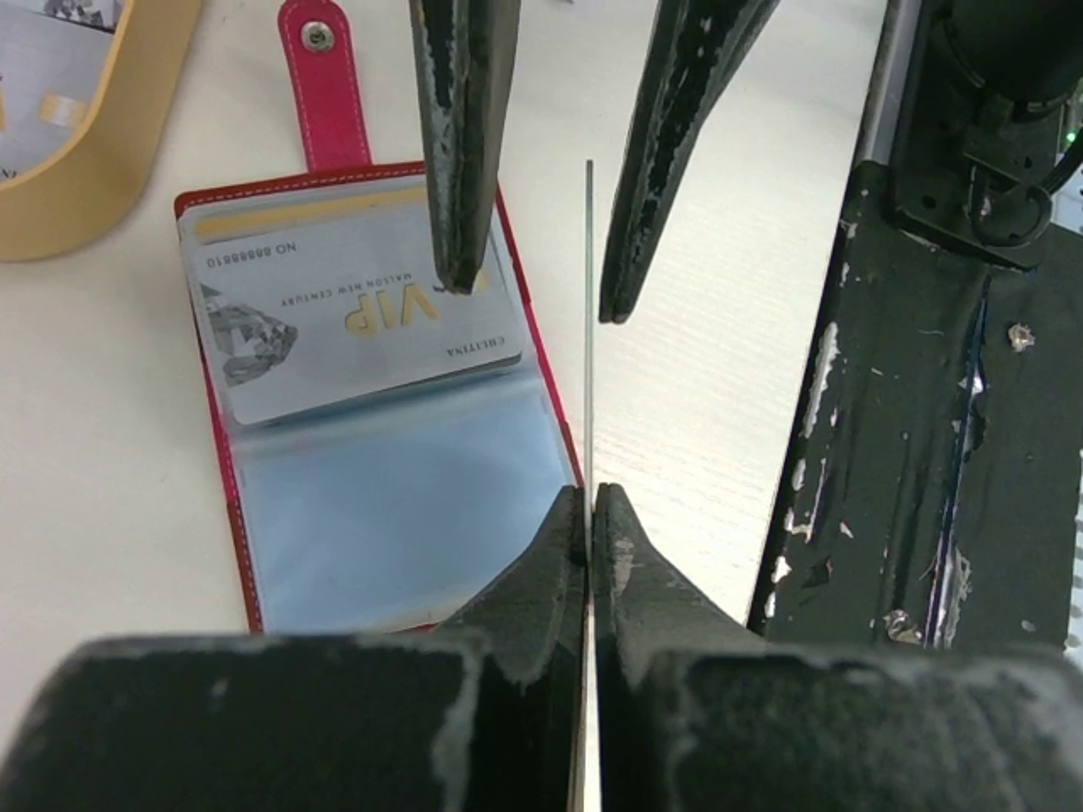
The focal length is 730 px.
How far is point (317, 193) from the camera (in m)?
0.22
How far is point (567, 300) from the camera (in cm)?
25.5
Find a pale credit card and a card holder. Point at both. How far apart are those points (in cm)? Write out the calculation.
Pale credit card: pixel (334, 322), depth ≈ 21.6 cm
Card holder: pixel (398, 469), depth ≈ 21.8 cm
Gap across the image ≈ 4.7 cm
Depth gap = 21.8 - 21.6 = 0.2 cm
Total distance = √(gap across the image² + depth gap²) = √(4.7² + 0.2²) = 4.7 cm
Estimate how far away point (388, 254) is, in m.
0.22
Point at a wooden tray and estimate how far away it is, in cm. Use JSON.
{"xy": [29, 219], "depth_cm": 19.7}
